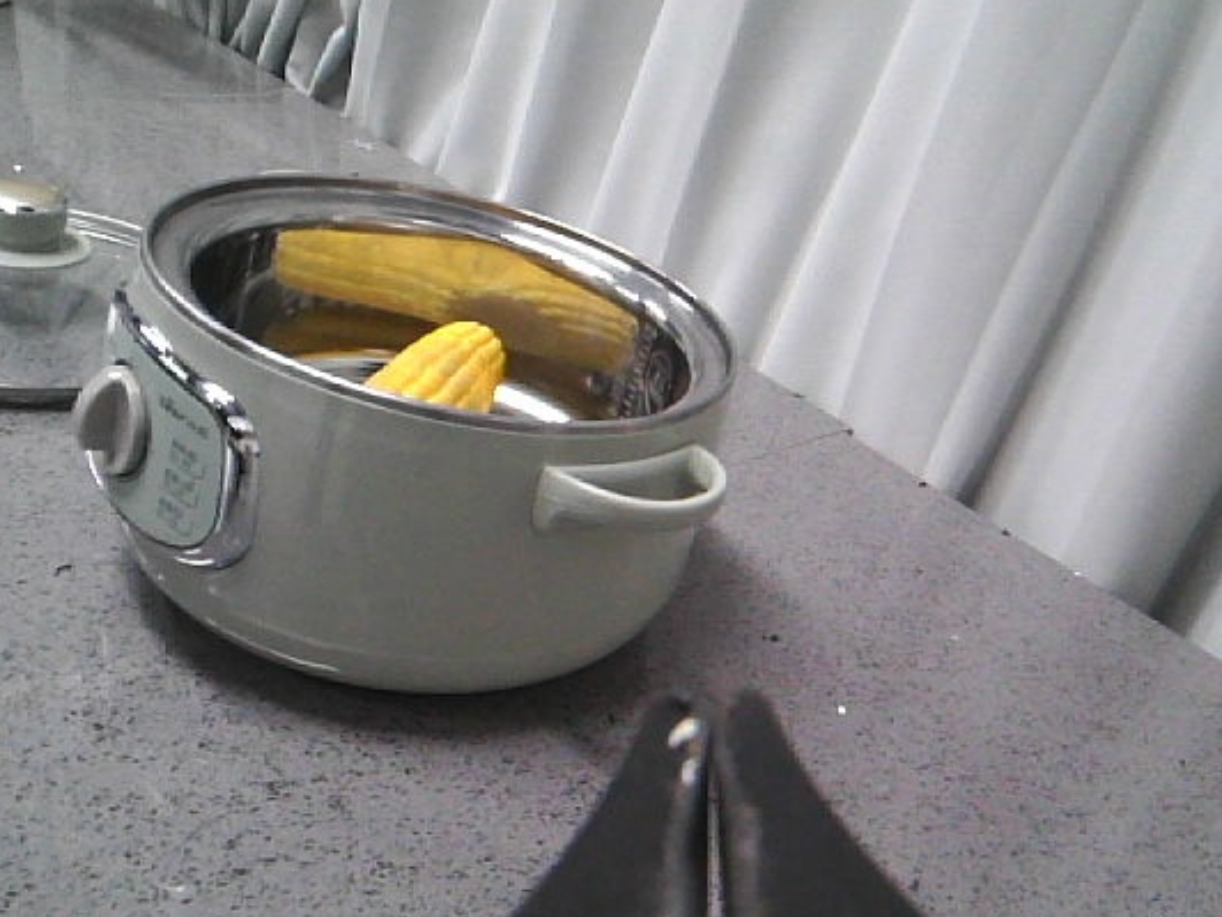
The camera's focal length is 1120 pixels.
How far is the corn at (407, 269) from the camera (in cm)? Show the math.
Physical size ≈ 16.2 cm
Edges: (280, 232), (635, 337)
Size in the image = √((635 - 280)² + (337 - 232)²) = 370 px
Depth = focal length · physical size / size in the image = 1120 · 16.2 / 370 = 49.0 cm
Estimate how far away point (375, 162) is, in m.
0.979
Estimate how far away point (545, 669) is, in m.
0.432
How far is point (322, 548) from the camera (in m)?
0.378
